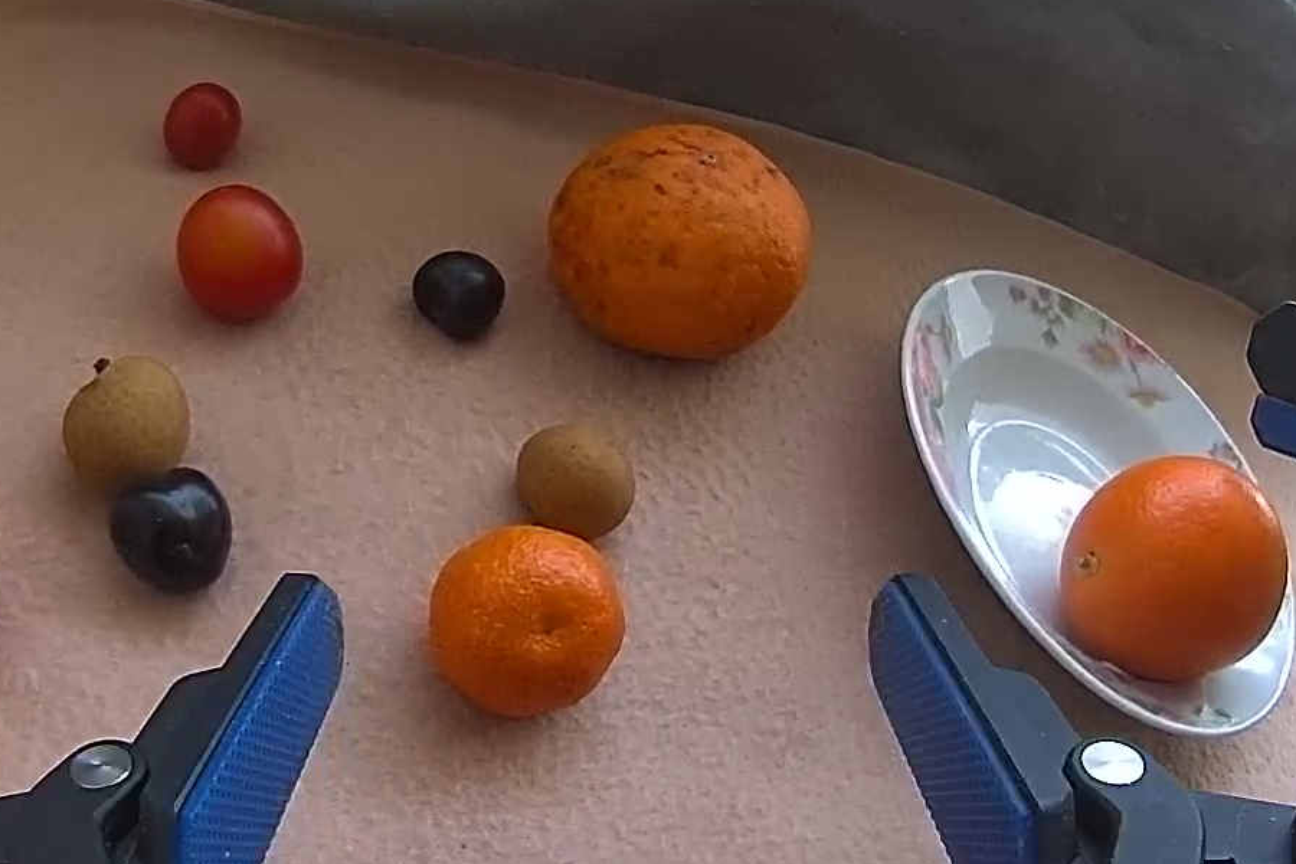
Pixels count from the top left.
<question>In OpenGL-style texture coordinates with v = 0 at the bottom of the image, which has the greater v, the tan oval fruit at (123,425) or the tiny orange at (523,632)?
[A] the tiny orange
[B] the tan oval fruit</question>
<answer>[B]</answer>
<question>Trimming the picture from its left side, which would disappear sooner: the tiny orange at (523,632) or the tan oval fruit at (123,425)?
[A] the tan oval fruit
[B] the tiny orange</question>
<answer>[A]</answer>
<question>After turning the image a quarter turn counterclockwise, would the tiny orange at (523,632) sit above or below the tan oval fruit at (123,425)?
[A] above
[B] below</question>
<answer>[A]</answer>
